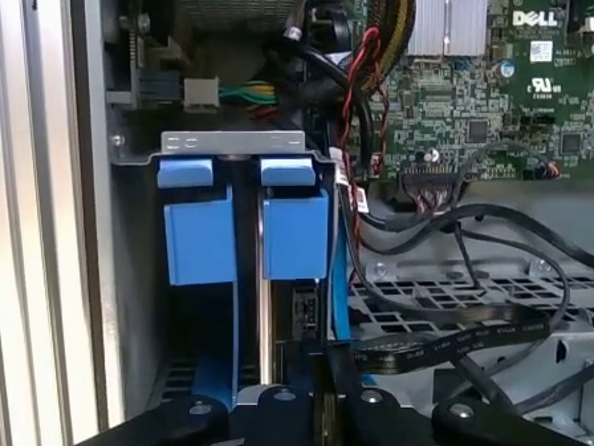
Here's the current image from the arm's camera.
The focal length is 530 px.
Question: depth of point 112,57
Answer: 0.153 metres

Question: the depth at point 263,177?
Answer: 0.159 metres

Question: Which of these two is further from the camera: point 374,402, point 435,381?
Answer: point 435,381

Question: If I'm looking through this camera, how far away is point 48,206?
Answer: 0.309 metres

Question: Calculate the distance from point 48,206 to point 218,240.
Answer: 0.191 metres

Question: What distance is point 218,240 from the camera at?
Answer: 0.165 metres

